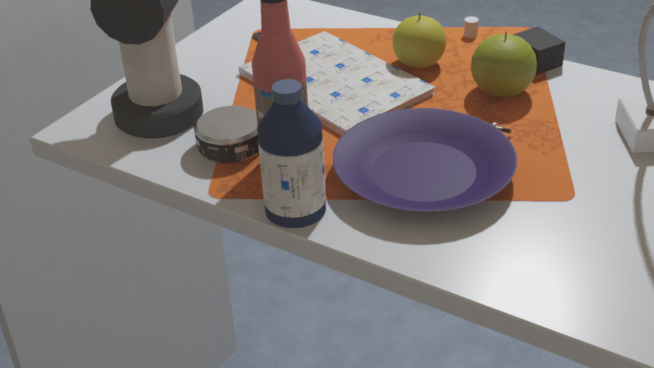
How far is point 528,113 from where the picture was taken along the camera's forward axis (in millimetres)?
1205

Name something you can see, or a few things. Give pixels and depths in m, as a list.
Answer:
- can (227, 134): 1.127 m
- book (352, 82): 1.265 m
- block (544, 48): 1.267 m
- cylinder (471, 27): 1.368 m

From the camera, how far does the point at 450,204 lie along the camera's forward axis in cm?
103.7

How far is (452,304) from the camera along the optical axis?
94.8 centimetres

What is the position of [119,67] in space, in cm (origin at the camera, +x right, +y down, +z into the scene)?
(-34.0, -19.1, 155.8)

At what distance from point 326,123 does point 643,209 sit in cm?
39.4

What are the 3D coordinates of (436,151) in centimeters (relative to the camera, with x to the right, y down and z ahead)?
(13.1, -3.9, 113.6)

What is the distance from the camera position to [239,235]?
8.207 ft

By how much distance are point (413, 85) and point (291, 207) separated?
0.321m

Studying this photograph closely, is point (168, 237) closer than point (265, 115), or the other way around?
point (265, 115)

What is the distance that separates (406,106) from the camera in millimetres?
1228

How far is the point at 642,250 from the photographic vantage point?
982mm

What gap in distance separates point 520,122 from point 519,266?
277 millimetres

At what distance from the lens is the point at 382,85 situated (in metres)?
1.257

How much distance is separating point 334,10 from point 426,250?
59.2 cm

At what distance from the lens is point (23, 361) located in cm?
156.3

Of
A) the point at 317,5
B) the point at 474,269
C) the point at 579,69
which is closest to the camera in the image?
the point at 474,269

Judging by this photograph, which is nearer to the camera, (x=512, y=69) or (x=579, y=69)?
(x=512, y=69)
